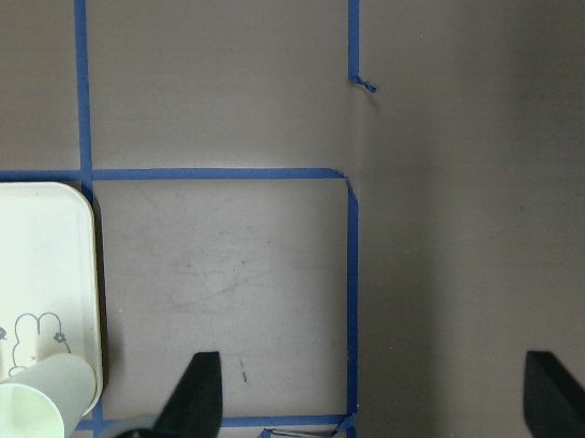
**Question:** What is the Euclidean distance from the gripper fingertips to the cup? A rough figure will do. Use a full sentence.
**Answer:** The gap between the jaw tips and the cup is about 34 centimeters.

